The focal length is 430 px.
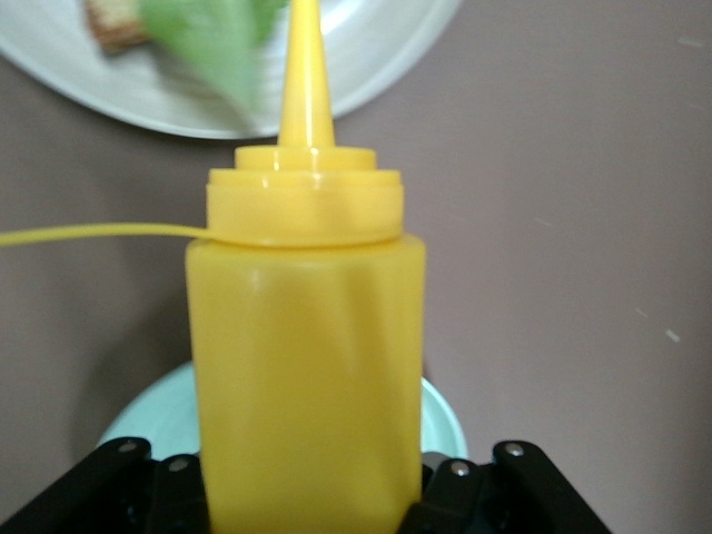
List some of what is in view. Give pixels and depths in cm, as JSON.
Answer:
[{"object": "yellow bottle", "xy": [303, 368], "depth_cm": 7.6}, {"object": "lettuce", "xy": [213, 38], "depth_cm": 13.8}]

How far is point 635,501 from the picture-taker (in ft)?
1.11

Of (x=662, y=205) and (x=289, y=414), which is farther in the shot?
(x=662, y=205)

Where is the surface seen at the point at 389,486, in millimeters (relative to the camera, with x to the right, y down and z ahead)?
(6, 44, 87)

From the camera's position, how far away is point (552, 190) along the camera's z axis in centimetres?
23.1

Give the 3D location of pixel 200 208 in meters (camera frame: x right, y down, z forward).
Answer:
(-0.072, -0.028, 0.196)

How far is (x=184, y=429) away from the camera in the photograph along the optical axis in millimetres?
222

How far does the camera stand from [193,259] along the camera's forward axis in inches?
3.12

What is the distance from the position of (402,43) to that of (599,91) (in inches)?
4.59

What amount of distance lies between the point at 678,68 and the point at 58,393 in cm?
35.6

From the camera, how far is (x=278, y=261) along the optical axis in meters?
0.07

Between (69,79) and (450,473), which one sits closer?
(450,473)

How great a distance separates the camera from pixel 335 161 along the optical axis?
0.265 ft

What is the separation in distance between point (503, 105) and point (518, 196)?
4.8 centimetres

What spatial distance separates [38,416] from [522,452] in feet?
0.74

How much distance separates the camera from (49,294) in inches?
7.59

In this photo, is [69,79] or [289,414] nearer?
[289,414]

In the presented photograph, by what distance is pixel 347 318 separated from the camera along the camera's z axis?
0.08 meters
